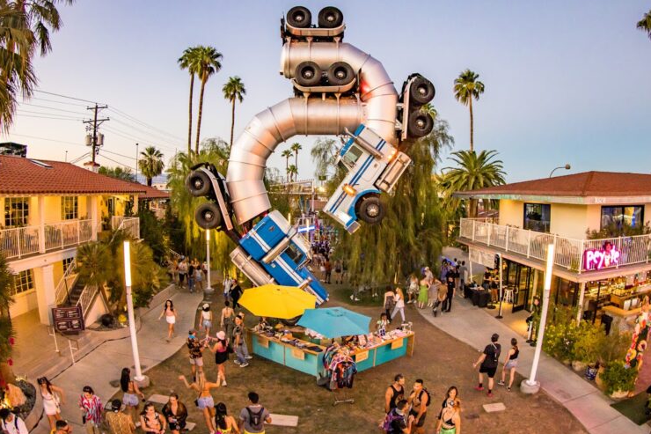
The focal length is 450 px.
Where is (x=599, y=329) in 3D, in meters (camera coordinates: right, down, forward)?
(7.96, 3.24, 13.51)

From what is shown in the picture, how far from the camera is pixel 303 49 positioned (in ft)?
49.3

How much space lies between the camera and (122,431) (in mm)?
8353

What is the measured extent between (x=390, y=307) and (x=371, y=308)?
232 centimetres

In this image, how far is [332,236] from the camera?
24.5 m

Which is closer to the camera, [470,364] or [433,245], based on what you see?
[470,364]

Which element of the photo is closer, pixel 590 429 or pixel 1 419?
pixel 1 419

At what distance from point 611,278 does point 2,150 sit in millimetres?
28854

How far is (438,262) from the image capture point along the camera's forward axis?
75.3ft

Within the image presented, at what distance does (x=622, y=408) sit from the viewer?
11.5 m

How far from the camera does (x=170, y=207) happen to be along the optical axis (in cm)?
2799

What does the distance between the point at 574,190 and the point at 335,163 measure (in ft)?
32.9

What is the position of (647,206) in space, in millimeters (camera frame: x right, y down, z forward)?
(13101, -473, 18612)

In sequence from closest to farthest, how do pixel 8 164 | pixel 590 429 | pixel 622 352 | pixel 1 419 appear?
pixel 1 419
pixel 590 429
pixel 622 352
pixel 8 164

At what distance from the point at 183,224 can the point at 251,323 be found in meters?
9.59

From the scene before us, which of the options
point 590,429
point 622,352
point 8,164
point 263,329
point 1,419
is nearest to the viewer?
point 1,419

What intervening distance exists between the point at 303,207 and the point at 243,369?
50.0 ft

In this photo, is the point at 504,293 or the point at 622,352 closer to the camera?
the point at 622,352

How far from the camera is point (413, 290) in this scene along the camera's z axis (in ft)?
66.8

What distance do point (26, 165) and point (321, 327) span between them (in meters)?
15.3

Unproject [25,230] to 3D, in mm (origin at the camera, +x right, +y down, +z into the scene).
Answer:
(-10146, 425, 14985)

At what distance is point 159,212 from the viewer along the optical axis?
32.8 meters

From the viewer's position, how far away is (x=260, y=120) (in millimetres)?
15200
